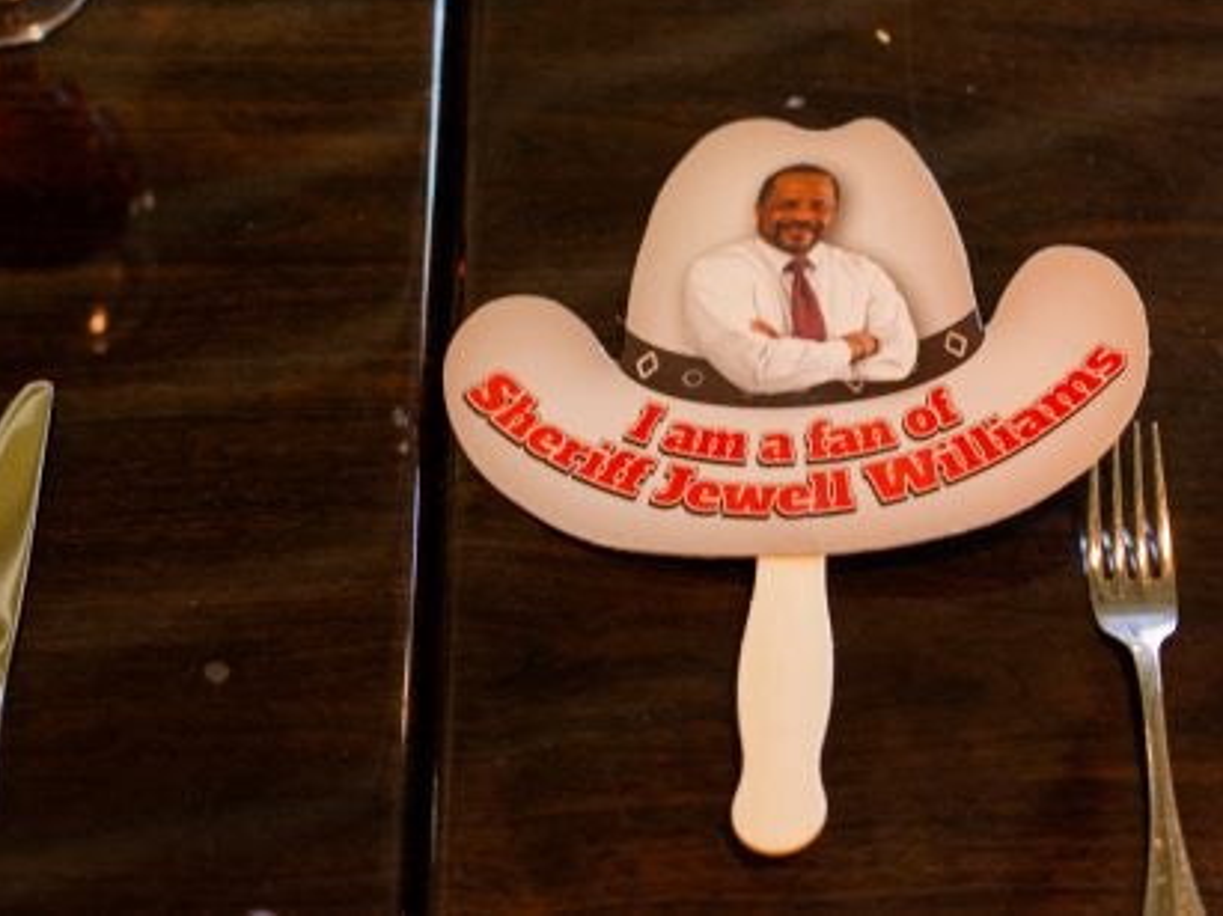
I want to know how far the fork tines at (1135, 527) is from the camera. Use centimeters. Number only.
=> 108.7
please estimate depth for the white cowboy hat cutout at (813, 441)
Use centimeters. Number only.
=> 109.8
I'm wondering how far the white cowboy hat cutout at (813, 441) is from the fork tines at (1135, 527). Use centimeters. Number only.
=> 10.8
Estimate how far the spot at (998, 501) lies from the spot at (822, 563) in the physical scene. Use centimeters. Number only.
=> 6.2
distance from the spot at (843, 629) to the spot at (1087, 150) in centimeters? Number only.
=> 21.8
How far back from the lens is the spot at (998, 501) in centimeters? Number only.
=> 108.6
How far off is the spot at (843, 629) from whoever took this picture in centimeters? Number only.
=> 106.5
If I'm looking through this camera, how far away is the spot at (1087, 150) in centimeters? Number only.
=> 118.8
